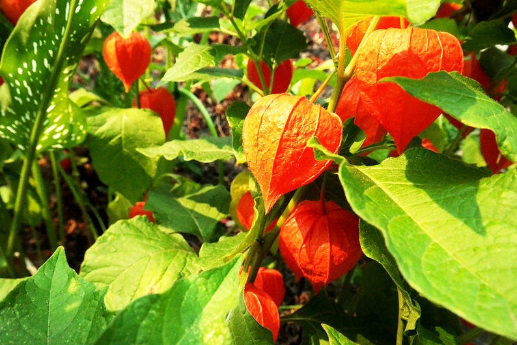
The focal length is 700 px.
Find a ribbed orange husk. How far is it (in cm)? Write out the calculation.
Position in the image: (405, 64)
Edges: (386, 129), (420, 29)
Apparent size = √((420 - 386)² + (129 - 29)²) = 106 px
Real size ≈ 4.8 cm
Distance from the camera = focal length × real size / apparent size = 700 × 4.8 / 106 = 31.7 cm
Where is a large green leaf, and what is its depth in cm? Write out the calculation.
Position in the image: (137, 261)
Edges: (81, 272), (191, 250)
Apparent size = √((191 - 81)² + (272 - 250)²) = 112 px
Real size ≈ 6.4 cm
Distance from the camera = focal length × real size / apparent size = 700 × 6.4 / 112 = 40.0 cm
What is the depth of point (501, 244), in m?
0.287
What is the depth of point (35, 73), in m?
0.434
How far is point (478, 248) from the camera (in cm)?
28.8
